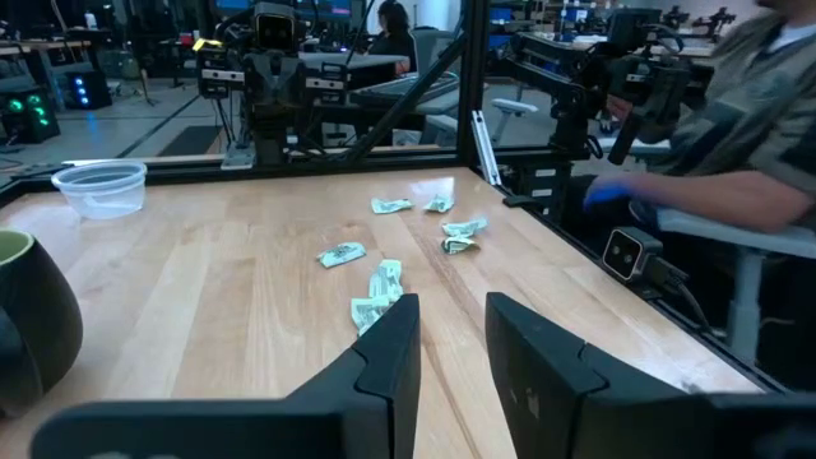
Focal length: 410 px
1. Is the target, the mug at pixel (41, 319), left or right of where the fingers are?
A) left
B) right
A
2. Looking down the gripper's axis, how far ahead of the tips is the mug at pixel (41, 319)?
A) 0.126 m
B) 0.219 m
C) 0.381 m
A
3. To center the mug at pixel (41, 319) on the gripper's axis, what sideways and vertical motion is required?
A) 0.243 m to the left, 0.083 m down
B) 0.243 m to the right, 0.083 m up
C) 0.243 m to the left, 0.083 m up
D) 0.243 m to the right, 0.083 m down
A
